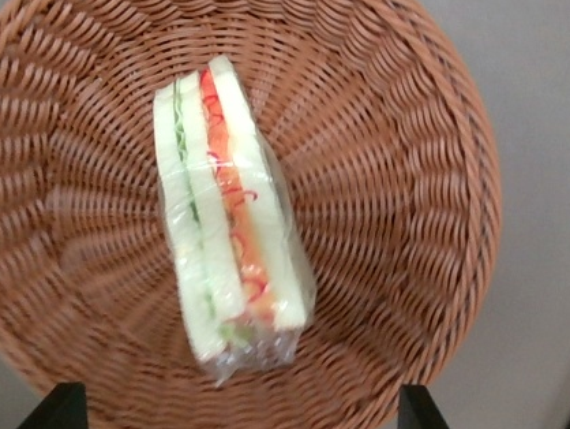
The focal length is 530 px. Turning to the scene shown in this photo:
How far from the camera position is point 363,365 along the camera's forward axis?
31.4cm

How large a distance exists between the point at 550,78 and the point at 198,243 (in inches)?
8.91

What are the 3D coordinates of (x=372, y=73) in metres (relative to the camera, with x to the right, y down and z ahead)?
(0.048, -0.076, 0.288)

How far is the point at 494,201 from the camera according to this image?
10.32 inches

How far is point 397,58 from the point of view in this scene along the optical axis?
0.27 metres

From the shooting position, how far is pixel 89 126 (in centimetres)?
30.8

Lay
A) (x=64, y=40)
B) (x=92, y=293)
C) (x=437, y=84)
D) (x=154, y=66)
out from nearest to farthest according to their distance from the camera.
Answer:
(x=437, y=84), (x=64, y=40), (x=154, y=66), (x=92, y=293)

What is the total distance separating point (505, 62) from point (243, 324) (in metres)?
0.22

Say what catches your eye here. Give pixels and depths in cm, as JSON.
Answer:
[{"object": "sandwich", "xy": [229, 231], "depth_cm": 22.6}, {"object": "basket", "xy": [25, 340], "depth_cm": 30.3}]

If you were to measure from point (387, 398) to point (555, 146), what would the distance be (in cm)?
17.8

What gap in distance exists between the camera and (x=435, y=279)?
0.962 ft

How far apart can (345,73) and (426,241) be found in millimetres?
105

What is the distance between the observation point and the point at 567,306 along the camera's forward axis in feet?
1.10

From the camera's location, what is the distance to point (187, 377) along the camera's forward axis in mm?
340

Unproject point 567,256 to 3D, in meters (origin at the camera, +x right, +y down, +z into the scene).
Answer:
(0.177, 0.026, 0.329)

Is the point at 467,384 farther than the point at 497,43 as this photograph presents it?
Yes

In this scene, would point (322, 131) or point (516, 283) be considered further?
point (516, 283)

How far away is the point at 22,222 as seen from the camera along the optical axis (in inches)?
12.24
